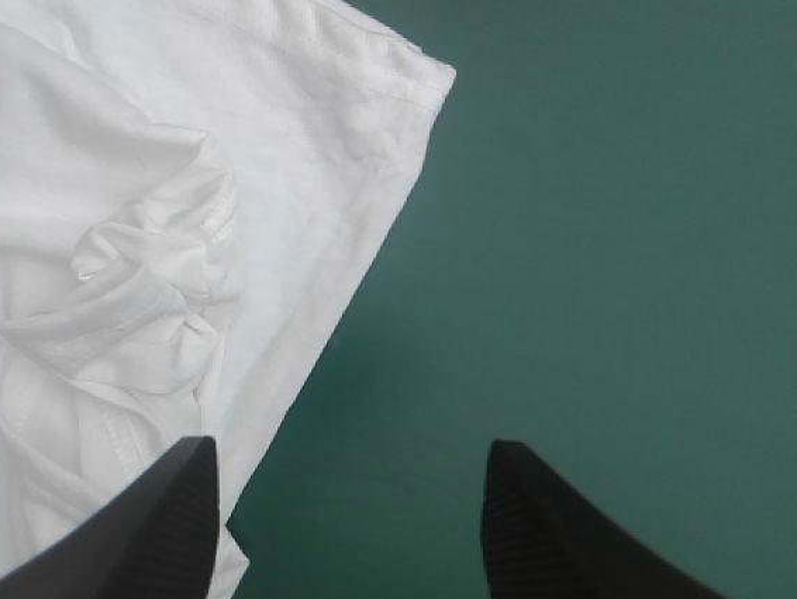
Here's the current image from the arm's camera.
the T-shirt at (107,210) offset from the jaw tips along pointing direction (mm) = 131
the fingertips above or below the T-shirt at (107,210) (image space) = below
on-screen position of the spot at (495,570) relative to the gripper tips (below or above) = below
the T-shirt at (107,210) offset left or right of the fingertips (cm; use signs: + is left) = 8.3
